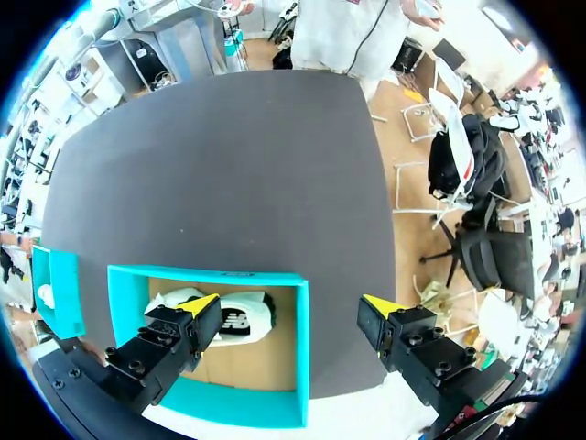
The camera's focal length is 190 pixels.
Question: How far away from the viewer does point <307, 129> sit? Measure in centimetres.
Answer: 46.0 cm

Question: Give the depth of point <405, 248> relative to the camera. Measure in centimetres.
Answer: 118.7 cm

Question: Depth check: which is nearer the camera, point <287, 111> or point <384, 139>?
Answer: point <287, 111>

